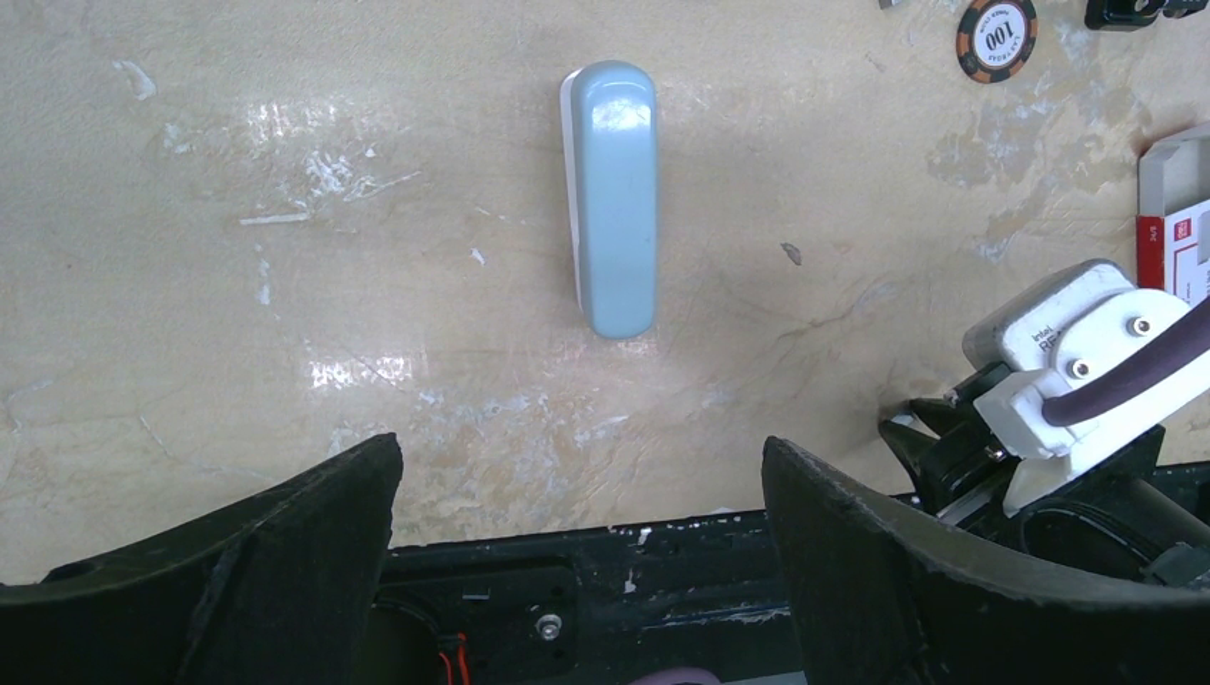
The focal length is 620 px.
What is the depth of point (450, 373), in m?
0.280
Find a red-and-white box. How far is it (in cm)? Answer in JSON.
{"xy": [1179, 213], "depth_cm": 31.2}
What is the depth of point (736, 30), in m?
0.258
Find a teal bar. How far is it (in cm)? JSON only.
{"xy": [614, 193], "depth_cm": 22.1}
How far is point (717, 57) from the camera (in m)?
0.260
